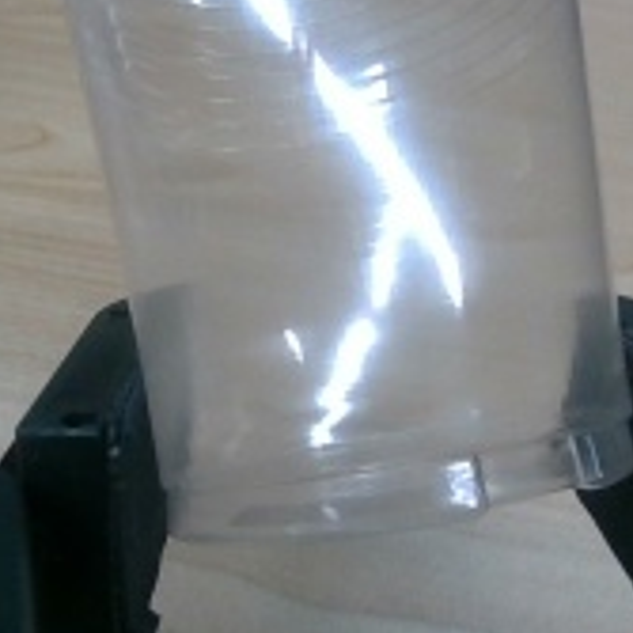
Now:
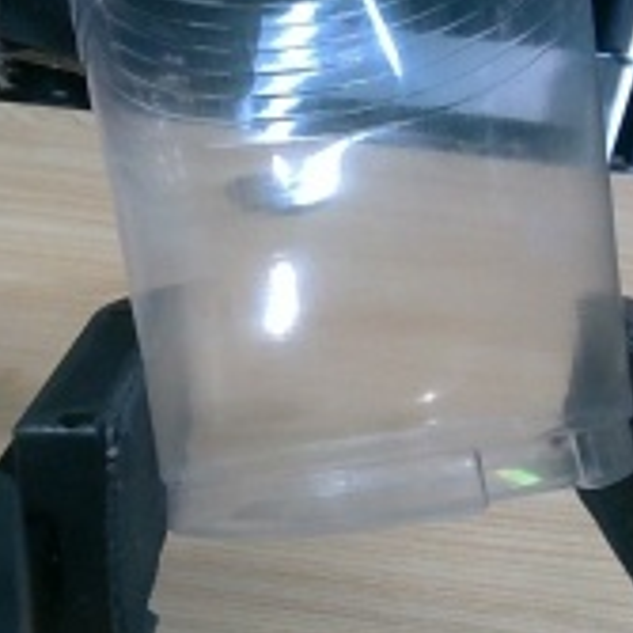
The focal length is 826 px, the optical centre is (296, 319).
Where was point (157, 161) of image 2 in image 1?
moved
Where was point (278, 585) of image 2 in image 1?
hidden
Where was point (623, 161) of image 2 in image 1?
out of view
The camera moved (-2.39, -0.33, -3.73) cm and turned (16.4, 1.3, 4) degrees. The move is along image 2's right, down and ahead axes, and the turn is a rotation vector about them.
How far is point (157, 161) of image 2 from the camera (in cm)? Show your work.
Same point in image 1: it moved, so can't triangulate
Estimated depth: about 8.2 cm
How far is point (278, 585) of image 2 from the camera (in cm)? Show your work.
Same point in image 1: hidden, so can't triangulate
Estimated depth: about 20.3 cm
